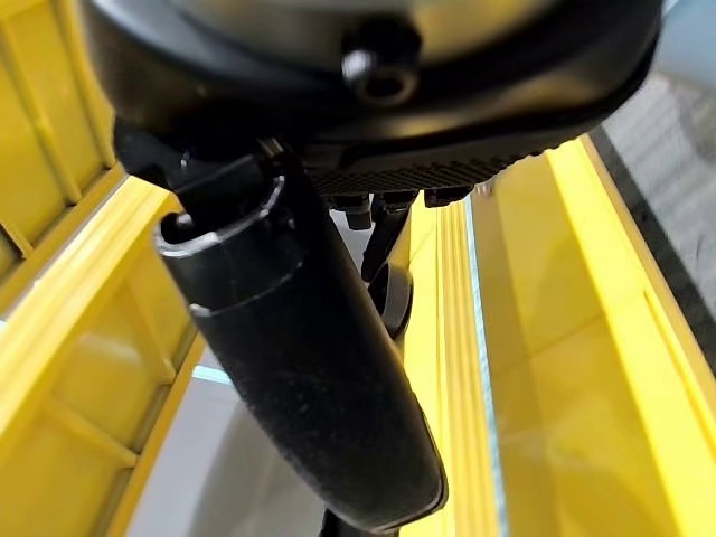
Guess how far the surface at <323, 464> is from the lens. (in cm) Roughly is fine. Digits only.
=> 7
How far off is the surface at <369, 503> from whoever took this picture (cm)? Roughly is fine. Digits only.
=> 8
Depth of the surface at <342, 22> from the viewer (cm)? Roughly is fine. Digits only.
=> 5
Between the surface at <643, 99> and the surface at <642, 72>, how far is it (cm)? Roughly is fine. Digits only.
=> 106
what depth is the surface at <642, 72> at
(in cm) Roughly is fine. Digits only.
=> 6
